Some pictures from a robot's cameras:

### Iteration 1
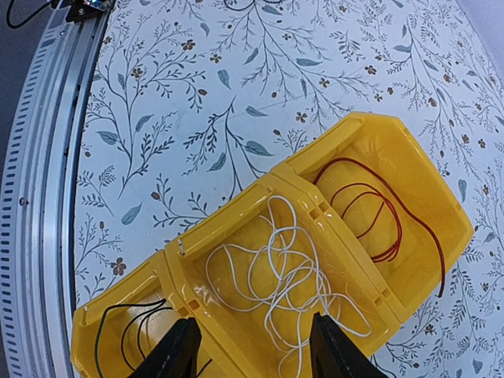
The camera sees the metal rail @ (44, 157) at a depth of 28.4 centimetres.
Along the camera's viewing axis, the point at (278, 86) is 32.0 centimetres out.
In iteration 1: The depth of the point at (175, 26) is 33.8 centimetres.

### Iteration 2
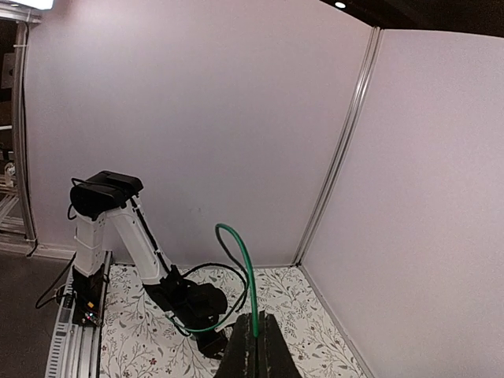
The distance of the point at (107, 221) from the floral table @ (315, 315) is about 75.1 centimetres.

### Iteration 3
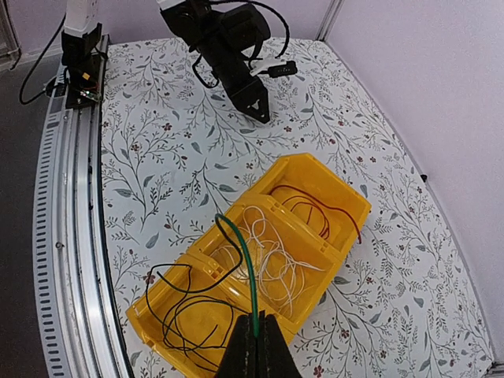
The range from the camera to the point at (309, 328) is 36.6 centimetres.
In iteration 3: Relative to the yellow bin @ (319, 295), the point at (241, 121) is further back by 22.4 centimetres.
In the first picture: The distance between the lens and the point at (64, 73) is 31.4 centimetres.
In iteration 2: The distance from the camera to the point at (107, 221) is 78.6 centimetres.
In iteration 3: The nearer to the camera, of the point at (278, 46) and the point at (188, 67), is the point at (188, 67).
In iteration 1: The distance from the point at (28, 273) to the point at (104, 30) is 35.6 centimetres.
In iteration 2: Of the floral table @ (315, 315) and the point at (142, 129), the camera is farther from the floral table @ (315, 315).
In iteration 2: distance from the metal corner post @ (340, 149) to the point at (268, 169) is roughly 26.6 centimetres
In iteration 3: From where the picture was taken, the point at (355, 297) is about 40.6 centimetres away.
